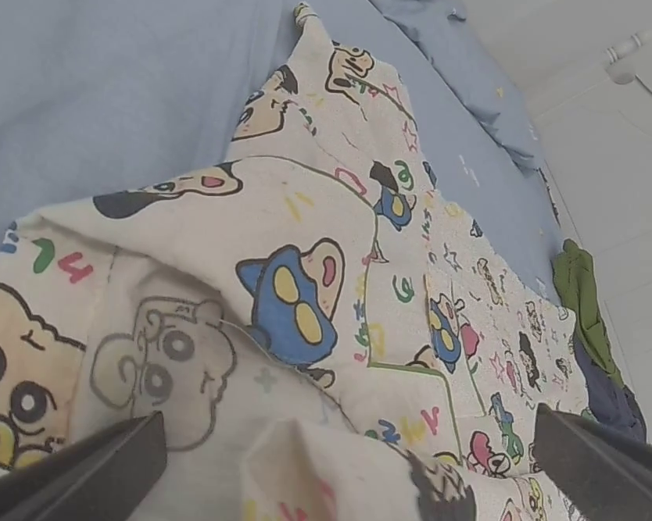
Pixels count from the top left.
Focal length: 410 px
Prompt: Work out how far pixel (464, 240) is from the camera's viewpoint.
Response: Close to 322 millimeters.

Prompt: Which would the camera see as farther away: pixel (625, 121) or pixel (271, 262)?
Response: The farther one is pixel (625, 121).

Prompt: What's the range from the camera to pixel (643, 55)?
Response: Roughly 1006 millimeters from the viewpoint.

Prompt: Pixel (163, 244) vs pixel (317, 402): is the first one nearer the camera?
Response: yep

